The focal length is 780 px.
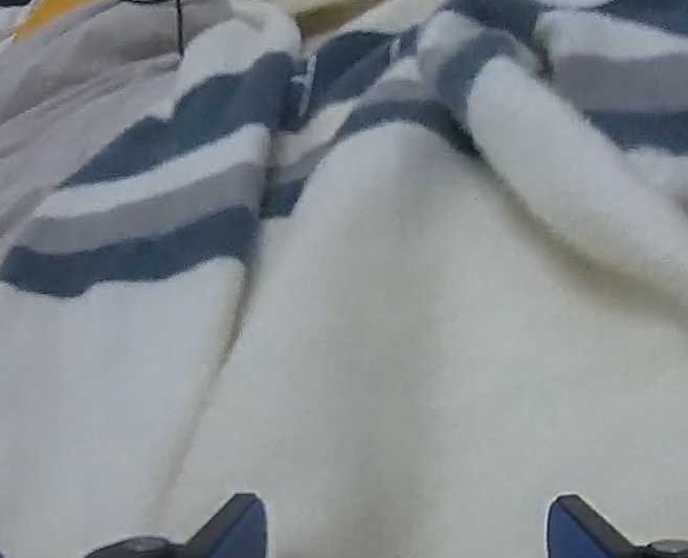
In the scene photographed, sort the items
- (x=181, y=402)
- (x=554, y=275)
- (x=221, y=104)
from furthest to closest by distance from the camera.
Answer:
(x=221, y=104) → (x=181, y=402) → (x=554, y=275)

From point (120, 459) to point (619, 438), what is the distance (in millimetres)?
200

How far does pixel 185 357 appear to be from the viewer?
13.05 inches

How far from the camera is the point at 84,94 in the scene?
2.340ft

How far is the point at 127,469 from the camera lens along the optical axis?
0.987ft

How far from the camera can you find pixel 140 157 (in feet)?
1.590

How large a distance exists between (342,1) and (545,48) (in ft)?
0.814

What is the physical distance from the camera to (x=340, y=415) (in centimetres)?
26.8

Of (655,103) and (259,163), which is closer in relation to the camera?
(655,103)

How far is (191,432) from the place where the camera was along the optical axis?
0.981 ft

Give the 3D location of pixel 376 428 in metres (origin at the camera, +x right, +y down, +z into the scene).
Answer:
(0.011, 0.050, 0.258)

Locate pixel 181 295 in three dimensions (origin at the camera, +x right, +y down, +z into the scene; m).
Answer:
(-0.076, 0.007, 0.356)

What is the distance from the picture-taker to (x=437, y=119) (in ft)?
1.155

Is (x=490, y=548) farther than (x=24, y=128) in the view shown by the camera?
No

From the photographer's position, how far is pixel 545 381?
0.242m

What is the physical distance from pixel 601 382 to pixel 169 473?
164mm

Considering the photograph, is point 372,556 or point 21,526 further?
point 21,526

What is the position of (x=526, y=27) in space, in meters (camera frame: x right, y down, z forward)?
(0.084, -0.120, 0.346)

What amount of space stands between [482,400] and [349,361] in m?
0.057

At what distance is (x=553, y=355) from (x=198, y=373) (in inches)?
6.05

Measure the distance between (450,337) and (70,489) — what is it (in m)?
0.173

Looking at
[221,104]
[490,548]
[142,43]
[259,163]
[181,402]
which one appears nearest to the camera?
[490,548]

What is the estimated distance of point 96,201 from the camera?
0.457 meters
